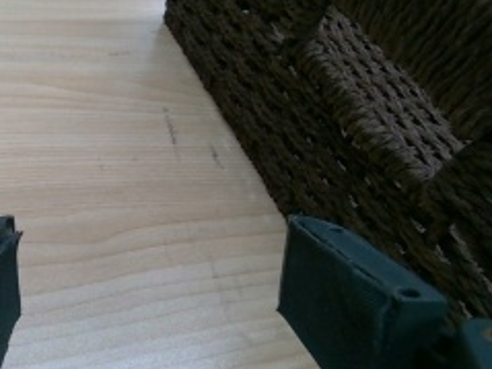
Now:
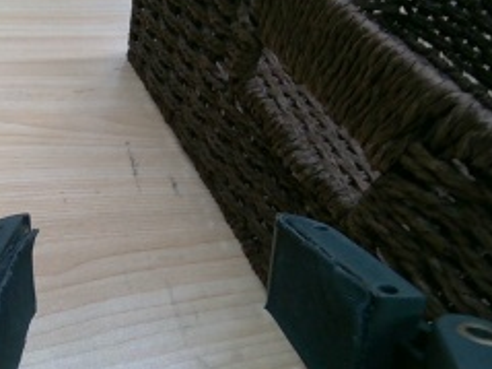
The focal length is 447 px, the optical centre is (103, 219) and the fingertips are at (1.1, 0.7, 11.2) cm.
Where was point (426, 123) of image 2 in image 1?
out of view
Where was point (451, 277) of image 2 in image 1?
out of view
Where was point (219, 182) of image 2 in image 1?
[263, 153]
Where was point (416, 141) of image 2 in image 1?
out of view
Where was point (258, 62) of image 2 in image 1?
[320, 25]
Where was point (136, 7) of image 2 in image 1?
out of view
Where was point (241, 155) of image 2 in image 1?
[293, 124]
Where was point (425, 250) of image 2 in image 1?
out of view
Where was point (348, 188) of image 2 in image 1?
[426, 159]
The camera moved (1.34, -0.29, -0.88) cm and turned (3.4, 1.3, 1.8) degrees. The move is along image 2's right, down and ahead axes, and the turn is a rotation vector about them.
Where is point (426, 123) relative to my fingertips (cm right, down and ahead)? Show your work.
Same point in image 1: out of view, so can't triangulate
Depth ≈ 11.7 cm
Right of the camera = (x - centre x) · depth / focal length = (426 - 103) · 11.7 / 447 = 8.5 cm
Down from the camera = (y - centre y) · depth / focal length = (123 - 219) · 11.7 / 447 = -2.5 cm
From the fingertips = (right, down, depth) - fingertips = (8.5, -2.5, 11.7) - (1.1, 0.7, 11.2) = (7.4, -3.2, 0.5) cm
Is that point where the fingertips would close? no
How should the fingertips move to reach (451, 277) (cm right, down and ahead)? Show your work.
Same point in image 1: out of view, so can't triangulate
Depth ≈ 12.0 cm
Right of the camera ≈ 9.5 cm
Down from the camera ≈ 1.6 cm
From the fingertips = (right, down, depth) - fingertips = (9.5, 1.6, 12.0) - (1.1, 0.7, 11.2) = (8.4, 0.9, 0.8) cm
Is that point where the fingertips would close? no
